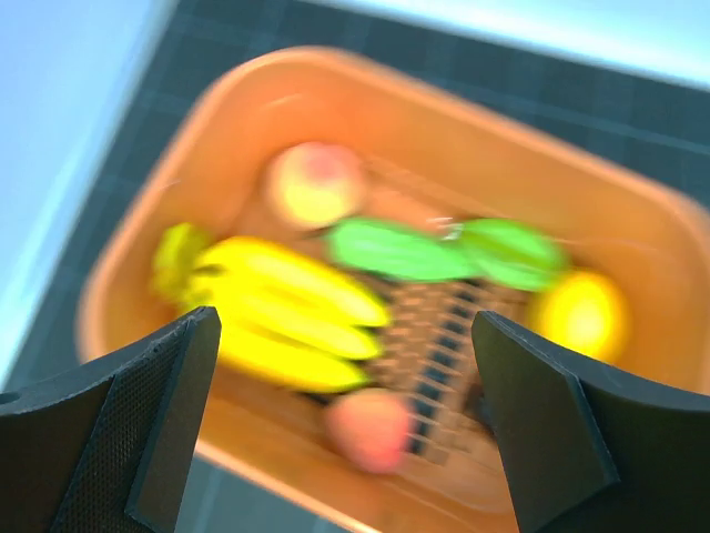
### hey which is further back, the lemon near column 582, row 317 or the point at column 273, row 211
The point at column 273, row 211.

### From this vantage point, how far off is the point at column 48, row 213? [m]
0.455 metres.

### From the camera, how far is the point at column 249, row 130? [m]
0.369 metres.

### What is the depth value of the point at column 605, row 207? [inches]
12.8 inches.

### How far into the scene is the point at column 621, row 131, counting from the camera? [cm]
50.7 centimetres.

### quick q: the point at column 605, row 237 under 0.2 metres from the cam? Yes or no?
No.

